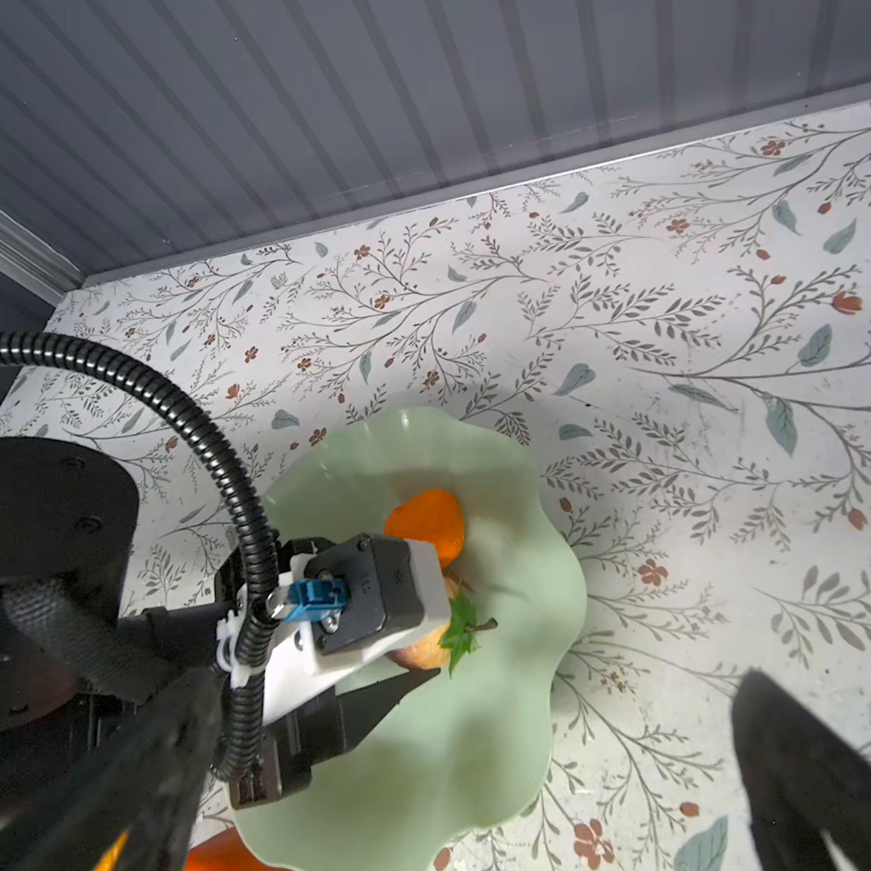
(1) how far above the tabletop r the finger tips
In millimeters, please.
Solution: 216
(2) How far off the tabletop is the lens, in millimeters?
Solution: 315
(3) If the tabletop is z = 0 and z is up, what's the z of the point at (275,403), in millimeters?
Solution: 0
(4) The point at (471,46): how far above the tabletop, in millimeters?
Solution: 98
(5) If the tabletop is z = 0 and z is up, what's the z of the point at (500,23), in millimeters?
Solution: 107
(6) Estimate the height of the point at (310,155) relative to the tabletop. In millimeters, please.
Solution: 50
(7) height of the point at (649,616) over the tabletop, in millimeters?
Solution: 0
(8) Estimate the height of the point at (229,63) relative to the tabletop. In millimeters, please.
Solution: 149
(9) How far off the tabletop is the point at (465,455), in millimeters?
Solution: 47
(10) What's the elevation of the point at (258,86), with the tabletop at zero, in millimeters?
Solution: 124
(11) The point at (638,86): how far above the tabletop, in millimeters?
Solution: 27
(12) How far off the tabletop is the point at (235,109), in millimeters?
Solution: 114
